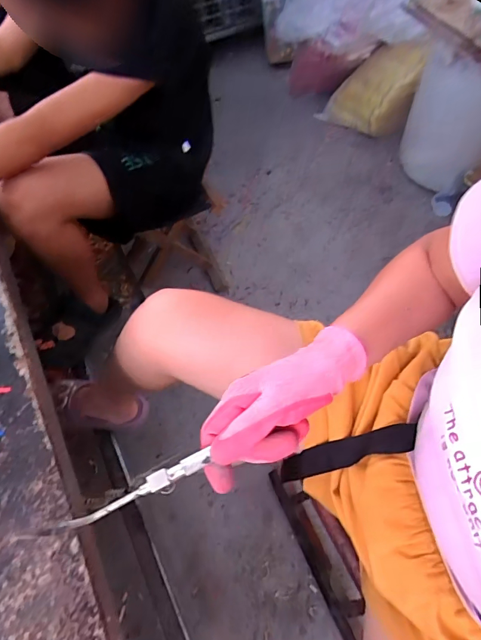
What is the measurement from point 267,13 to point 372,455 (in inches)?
62.61

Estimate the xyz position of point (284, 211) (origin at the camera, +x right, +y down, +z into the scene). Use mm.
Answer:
(138, -342, 1298)

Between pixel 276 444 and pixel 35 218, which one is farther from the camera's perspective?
pixel 35 218

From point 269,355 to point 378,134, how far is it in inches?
46.56

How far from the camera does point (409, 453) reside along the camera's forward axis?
402mm

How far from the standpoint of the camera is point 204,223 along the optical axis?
125.1cm

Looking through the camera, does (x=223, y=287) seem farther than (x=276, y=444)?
Yes

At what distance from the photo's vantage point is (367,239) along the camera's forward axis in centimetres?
123.5

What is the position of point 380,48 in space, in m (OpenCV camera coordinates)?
(0.430, -0.836, 1.271)

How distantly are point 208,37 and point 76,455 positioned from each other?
54.28 inches

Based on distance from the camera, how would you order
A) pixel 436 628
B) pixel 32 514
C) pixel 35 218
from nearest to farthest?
1. pixel 436 628
2. pixel 32 514
3. pixel 35 218

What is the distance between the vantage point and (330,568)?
0.829 meters

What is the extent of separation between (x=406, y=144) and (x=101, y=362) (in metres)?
1.125

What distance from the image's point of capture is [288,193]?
1.346 m

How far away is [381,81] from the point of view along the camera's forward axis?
4.200ft

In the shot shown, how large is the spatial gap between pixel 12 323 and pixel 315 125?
125.8 cm

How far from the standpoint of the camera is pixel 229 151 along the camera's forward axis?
1362 millimetres

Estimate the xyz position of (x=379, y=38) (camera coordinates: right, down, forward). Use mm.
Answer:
(426, -866, 1269)

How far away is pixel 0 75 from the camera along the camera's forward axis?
2.711 ft

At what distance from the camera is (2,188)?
0.608m

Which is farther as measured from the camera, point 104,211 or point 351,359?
point 104,211

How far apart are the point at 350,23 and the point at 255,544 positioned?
1.470 meters

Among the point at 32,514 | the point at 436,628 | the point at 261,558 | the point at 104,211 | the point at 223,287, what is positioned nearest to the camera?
the point at 436,628
